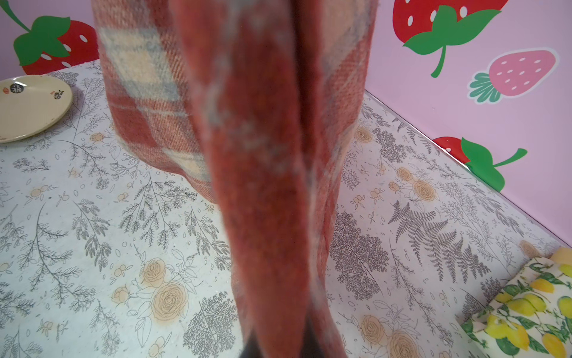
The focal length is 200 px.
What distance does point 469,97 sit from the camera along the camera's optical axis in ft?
1.221

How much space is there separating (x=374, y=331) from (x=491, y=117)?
1.315 ft

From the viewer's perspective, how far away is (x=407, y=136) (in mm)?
427

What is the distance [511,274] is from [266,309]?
0.438 m

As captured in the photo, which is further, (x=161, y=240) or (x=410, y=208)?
(x=410, y=208)

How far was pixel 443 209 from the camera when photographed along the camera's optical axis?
348 mm

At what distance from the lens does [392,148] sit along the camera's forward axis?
1.331 ft

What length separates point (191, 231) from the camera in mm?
285

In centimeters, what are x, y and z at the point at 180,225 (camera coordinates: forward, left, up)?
(28.7, 14.5, -6.8)

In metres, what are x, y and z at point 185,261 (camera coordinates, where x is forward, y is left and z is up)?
(0.265, 0.128, -0.107)

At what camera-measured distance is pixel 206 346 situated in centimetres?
22.5

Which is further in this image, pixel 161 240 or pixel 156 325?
pixel 161 240

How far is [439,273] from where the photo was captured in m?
0.293

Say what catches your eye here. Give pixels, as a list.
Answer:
- plaid cloth [269,155]

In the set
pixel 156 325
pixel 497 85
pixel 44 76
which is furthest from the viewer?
pixel 44 76

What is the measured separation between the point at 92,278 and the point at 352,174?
39.6 centimetres

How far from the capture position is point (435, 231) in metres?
0.326

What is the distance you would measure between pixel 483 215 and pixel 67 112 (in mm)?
762
